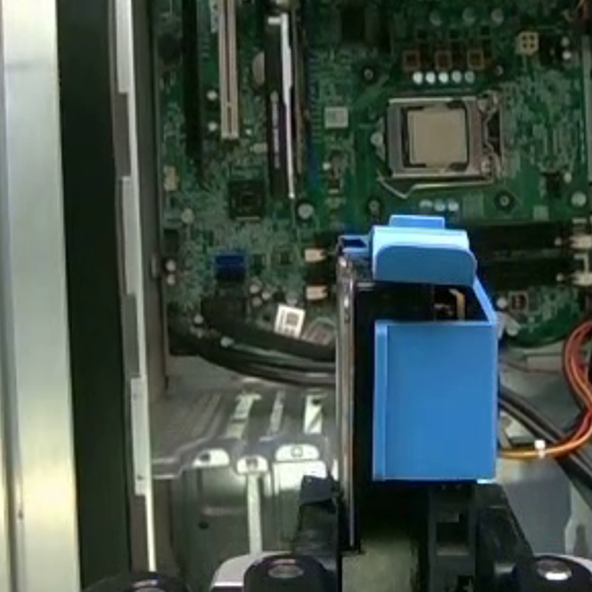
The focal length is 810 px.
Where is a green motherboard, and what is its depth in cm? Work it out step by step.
Position in the image: (404, 99)
Endpoints: (160, 132), (586, 137)
Size in the image = sqrt((586 - 160)^2 + (137 - 132)^2) = 426 px
Real size: about 24.3 cm
Depth = focal length * real size / size in the image = 810 * 24.3 / 426 = 46.2 cm
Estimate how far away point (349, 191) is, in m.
0.46
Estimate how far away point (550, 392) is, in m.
0.47
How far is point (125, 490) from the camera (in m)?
0.30
